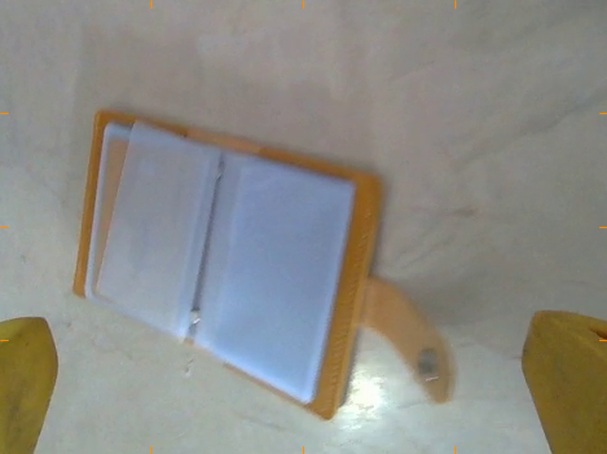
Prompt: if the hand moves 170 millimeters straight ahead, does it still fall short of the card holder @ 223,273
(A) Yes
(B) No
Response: (B) No

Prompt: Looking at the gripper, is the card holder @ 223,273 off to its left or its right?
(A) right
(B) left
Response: (B) left

